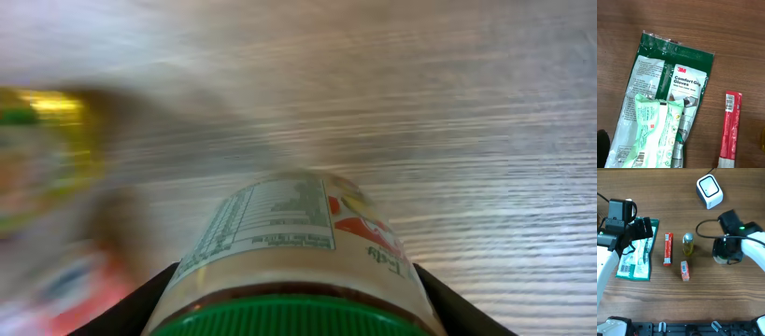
Q: to reach the glove packet at (667, 93) do the jaws go right? (Y/N)
A: N
Q: What distance is the glove packet at (667, 93) from the camera at?
A: Measured from the camera, the glove packet at (667, 93) is 0.268 m away.
